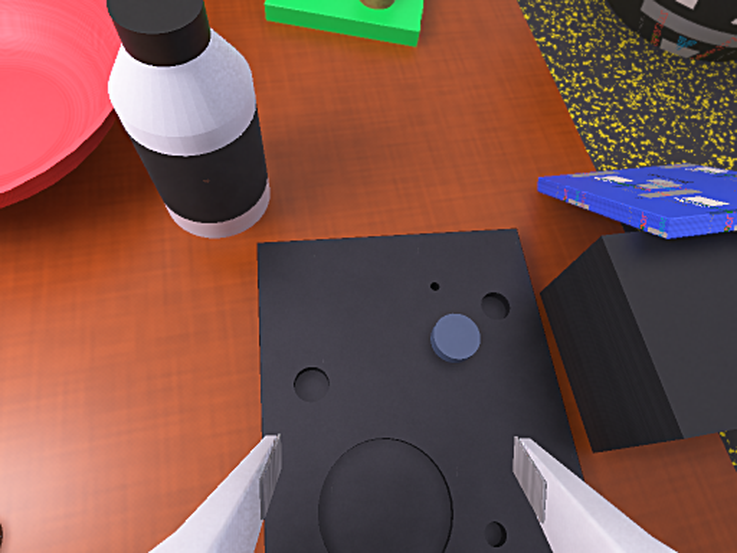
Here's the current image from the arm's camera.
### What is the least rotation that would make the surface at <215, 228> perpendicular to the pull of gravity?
Around 90 deg.

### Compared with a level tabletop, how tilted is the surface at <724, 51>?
Around 67 deg.

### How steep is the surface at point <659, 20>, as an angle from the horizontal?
Around 69 deg.

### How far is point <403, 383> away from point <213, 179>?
Around 12.1 centimetres.

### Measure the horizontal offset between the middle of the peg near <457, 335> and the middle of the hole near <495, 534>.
Around 8.1 centimetres.

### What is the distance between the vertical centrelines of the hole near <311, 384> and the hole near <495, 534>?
Around 9.6 centimetres.

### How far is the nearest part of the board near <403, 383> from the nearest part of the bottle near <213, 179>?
Around 1.3 centimetres.

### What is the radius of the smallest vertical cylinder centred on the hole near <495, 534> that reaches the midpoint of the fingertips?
Around 5.4 centimetres.

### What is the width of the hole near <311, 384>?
Around 1.6 centimetres.

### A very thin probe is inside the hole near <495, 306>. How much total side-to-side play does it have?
Around 1.4 centimetres.

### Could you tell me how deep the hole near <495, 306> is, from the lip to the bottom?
Around 0.6 centimetres.

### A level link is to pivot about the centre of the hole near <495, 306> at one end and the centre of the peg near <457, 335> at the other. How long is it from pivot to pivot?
Around 2.9 centimetres.

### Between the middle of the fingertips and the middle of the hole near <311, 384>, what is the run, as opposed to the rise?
Around 4.4 centimetres.

